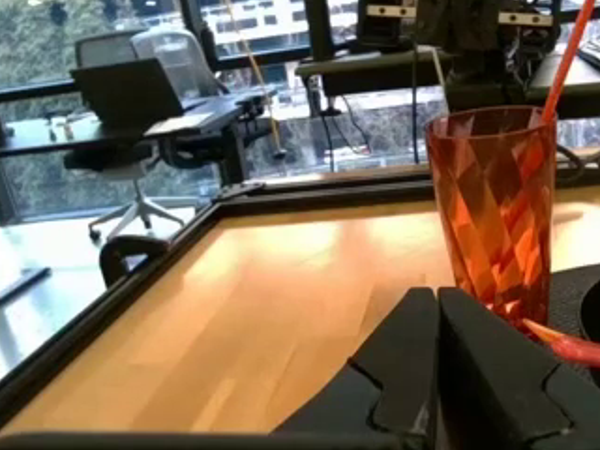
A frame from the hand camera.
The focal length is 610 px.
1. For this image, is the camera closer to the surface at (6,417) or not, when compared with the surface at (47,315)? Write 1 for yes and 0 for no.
1
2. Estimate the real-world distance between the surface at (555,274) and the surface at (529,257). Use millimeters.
Estimated: 124 mm.
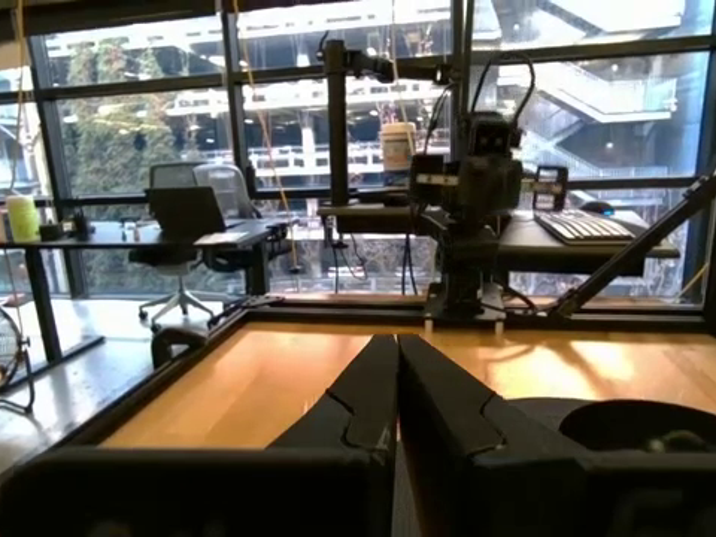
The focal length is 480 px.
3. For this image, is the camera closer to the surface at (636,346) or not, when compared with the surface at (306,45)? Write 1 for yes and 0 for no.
1
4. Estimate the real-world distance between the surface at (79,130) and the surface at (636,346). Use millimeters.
Estimated: 3973 mm.
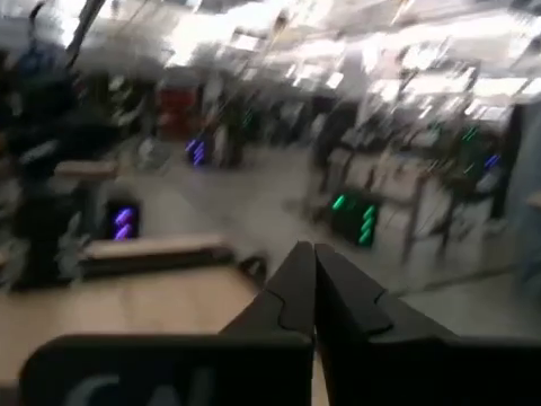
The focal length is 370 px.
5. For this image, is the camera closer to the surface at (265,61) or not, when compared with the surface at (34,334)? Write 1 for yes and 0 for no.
0
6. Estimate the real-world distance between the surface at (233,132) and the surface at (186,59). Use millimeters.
Estimated: 1130 mm.
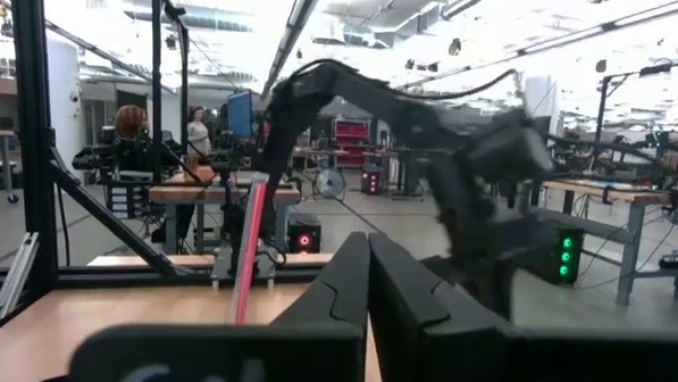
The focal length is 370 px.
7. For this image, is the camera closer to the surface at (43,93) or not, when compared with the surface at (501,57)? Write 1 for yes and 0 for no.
1
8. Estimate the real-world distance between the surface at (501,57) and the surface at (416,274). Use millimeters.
Estimated: 5473 mm.
